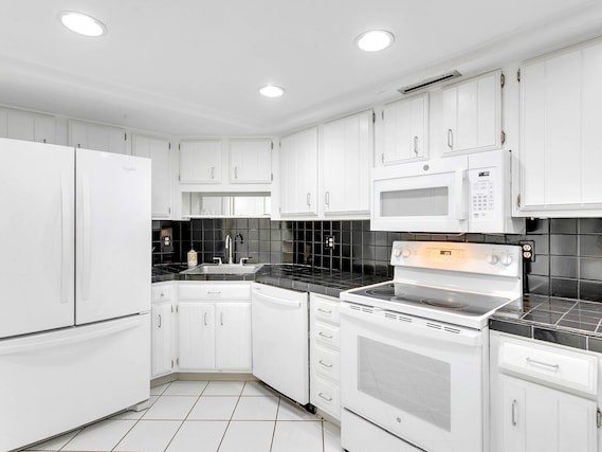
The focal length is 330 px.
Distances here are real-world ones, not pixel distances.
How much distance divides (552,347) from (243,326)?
208 cm

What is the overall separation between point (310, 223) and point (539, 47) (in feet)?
6.85

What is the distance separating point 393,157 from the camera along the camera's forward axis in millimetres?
2171

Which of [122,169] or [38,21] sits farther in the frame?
[122,169]

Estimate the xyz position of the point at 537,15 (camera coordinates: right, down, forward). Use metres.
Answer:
(1.02, -0.90, 1.38)

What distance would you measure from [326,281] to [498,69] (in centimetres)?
164

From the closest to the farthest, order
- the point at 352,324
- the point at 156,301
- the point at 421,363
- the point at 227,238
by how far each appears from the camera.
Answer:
the point at 421,363, the point at 352,324, the point at 156,301, the point at 227,238

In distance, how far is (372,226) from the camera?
7.16 ft

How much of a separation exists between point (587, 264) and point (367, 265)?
1.38 metres

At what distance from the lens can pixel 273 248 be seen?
3.36 metres

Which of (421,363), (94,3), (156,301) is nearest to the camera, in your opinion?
(94,3)

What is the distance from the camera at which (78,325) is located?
6.76 ft

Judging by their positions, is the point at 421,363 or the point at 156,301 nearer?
the point at 421,363

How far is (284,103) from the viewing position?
94.8 inches

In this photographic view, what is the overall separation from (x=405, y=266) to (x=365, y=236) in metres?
0.52

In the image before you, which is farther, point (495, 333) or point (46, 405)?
point (46, 405)

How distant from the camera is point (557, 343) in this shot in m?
1.25

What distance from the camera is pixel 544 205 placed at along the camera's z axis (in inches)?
62.0

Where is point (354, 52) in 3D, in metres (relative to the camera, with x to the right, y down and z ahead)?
(0.28, -0.91, 1.70)

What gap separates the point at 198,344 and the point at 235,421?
729 millimetres

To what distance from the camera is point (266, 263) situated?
3.38m

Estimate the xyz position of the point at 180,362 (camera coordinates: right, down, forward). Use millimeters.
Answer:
(-1001, 1135, 2722)

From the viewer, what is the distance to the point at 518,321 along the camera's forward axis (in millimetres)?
1359
